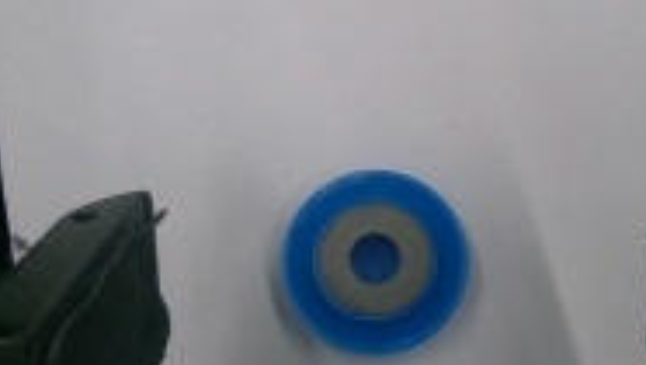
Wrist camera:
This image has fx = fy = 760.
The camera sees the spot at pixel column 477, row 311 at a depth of 12.3 cm.
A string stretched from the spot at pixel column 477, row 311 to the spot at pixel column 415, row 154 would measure 2.8 cm.
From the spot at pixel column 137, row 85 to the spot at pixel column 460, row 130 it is 5.8 cm.
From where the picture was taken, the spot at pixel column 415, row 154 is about 12.9 cm away.
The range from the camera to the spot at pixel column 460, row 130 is 13.0 cm.
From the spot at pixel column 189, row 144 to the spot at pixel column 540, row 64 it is 6.3 cm.
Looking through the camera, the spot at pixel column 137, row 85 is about 13.6 cm away.
